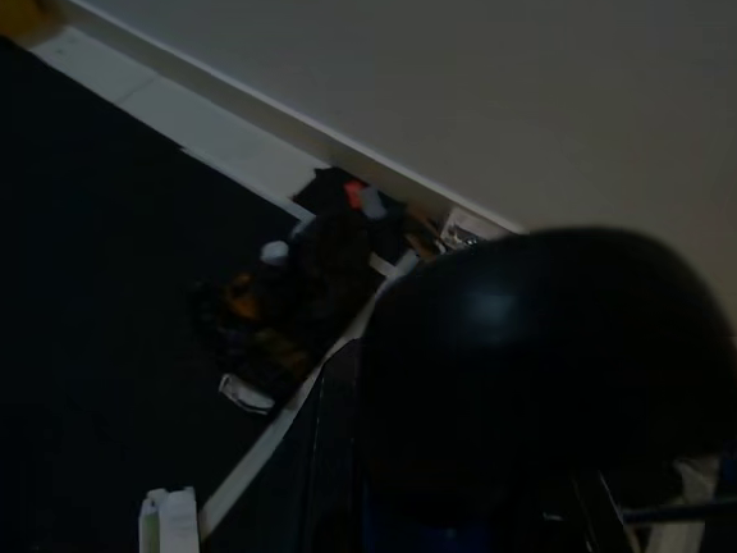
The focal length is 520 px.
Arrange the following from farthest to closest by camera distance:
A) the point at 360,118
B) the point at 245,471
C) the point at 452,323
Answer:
the point at 360,118 → the point at 245,471 → the point at 452,323

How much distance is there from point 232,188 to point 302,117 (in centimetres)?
19.1

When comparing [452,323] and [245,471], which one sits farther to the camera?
[245,471]

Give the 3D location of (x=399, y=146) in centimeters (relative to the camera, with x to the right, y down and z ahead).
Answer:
(5.5, -22.7, 90.9)

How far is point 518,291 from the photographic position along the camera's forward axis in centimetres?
7.1

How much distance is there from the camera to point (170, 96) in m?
1.11

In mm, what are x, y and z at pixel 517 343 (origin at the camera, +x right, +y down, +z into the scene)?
(20, 9, 70)

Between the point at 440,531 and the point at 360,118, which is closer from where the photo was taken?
the point at 440,531

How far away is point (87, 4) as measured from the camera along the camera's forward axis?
1.13 metres

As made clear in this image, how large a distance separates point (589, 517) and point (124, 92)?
124.1cm

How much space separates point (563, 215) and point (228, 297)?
53.1cm

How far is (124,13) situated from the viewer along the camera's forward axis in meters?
1.08

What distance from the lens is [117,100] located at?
1.09 meters

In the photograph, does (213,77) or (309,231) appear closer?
(309,231)

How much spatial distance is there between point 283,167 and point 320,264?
29.7 centimetres

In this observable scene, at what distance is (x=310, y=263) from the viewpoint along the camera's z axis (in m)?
0.82

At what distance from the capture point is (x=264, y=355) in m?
0.78

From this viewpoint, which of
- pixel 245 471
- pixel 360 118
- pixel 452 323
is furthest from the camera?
pixel 360 118

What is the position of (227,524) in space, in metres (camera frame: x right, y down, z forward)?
(-0.189, 0.331, 0.698)

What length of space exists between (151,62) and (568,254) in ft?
4.12

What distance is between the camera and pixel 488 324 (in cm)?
7.2

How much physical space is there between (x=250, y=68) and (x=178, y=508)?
760 millimetres

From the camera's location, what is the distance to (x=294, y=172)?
1.02 m
